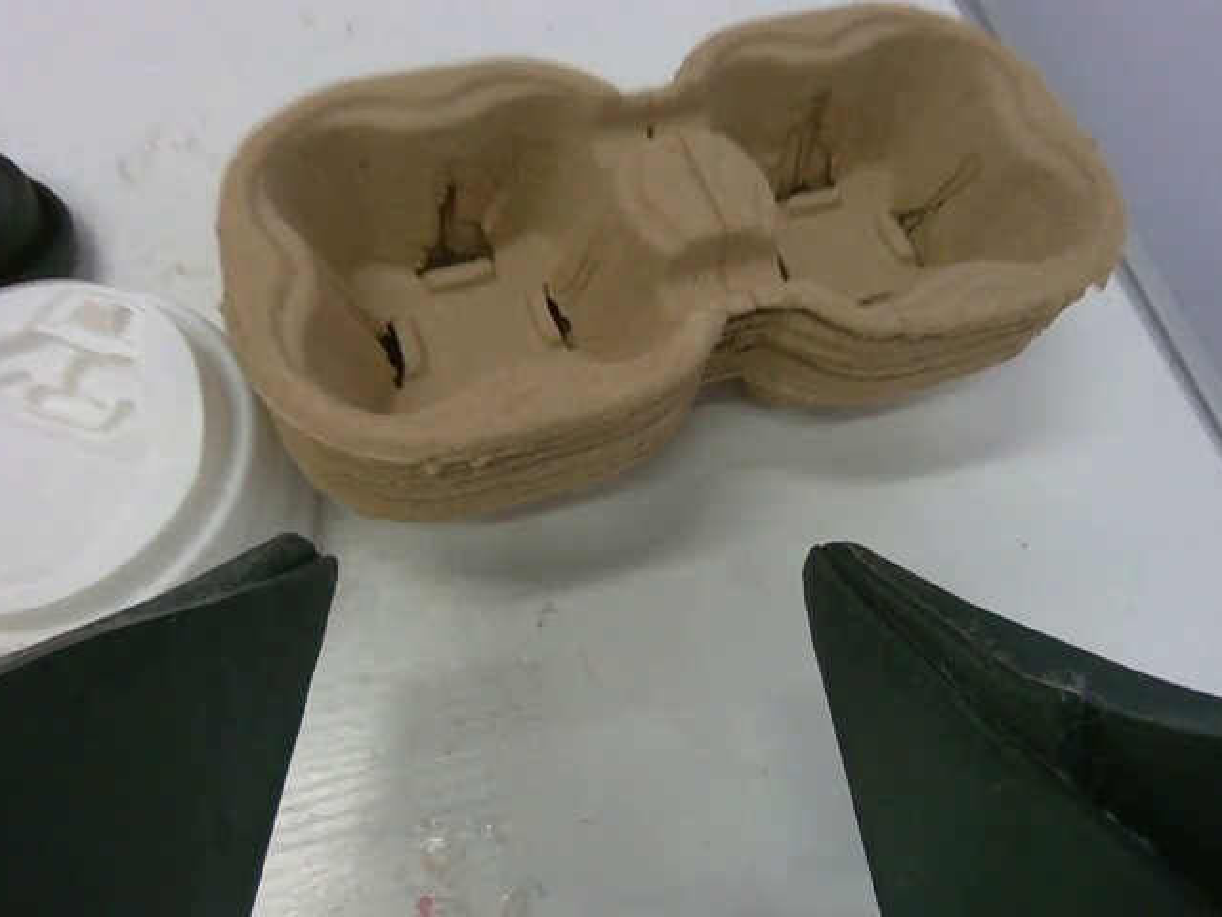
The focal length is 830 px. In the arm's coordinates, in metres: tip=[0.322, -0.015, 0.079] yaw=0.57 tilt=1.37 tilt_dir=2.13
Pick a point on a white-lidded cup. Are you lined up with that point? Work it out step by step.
White-lidded cup: pixel (67, 469)
Going straight down, the gripper lands at: (552, 665)
Offset right in the picture ≈ -0.103 m
Offset up in the picture ≈ 0.024 m
Picture right, in the arm's axes = (cos(yaw), sin(yaw)) = (cos(0.57), sin(0.57)) = (0.842, 0.540)
Picture up, in the arm's axes = (-sin(yaw), cos(yaw)) = (-0.540, 0.842)
Move = offset right · picture right + offset up · picture up = -0.103 · (0.842, 0.540) + 0.024 · (-0.540, 0.842) = (-0.100, -0.035) m
Goal = tip + move = (0.322, -0.015) + (-0.100, -0.035) = (0.222, -0.050) m
Distance to move = √((-0.100)² + (-0.035)²) = 0.106 m
Lined up (within 0.02 m)? 0.106 ≥ 0.02, so no
